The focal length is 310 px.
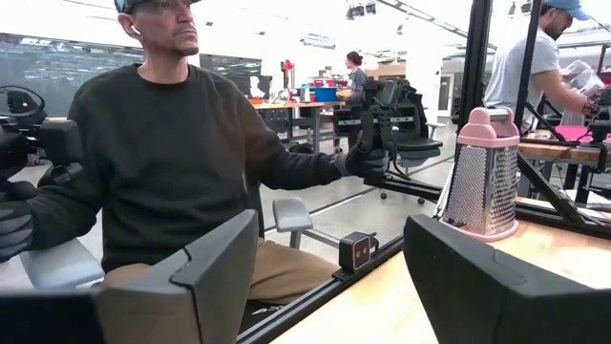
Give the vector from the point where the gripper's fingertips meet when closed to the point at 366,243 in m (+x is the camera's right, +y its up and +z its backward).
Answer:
(0.086, -0.096, -0.373)

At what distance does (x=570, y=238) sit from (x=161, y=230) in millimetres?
818

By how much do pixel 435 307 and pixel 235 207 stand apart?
68.1 centimetres

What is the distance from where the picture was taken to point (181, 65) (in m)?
0.671

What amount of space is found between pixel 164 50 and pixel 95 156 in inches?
9.91

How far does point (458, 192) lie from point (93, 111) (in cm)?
74.4

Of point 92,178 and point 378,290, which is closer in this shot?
point 378,290

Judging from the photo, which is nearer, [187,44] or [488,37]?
[187,44]

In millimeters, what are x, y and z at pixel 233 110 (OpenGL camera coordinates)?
(-168, 141, -741)

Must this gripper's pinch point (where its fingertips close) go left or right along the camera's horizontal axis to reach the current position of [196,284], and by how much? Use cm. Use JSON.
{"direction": "left", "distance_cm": 3.1}

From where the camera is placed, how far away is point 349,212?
10.187 ft

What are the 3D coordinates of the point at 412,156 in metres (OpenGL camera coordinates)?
(1.169, 0.144, -3.328)

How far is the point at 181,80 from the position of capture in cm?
67.7

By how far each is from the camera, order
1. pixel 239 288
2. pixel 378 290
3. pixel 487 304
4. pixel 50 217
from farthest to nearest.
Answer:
pixel 50 217
pixel 378 290
pixel 239 288
pixel 487 304

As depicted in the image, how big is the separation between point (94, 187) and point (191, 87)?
28.3 cm

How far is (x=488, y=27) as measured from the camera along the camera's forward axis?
2.263 feet

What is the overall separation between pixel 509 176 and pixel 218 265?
668 mm

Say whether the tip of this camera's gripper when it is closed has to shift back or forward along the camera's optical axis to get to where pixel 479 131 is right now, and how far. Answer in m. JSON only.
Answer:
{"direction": "forward", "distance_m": 0.469}

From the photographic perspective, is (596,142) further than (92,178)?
Yes

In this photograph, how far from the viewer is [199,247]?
2.92 inches

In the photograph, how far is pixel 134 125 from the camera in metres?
0.624

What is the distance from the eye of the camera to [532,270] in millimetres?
64

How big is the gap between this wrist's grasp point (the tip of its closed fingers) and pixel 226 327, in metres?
0.049

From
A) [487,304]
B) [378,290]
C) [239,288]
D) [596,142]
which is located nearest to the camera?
[487,304]

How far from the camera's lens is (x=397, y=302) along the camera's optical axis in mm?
412

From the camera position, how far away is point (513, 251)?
0.546 m

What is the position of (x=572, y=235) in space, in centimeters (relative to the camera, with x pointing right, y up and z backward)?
(52.6, -12.9, -60.4)
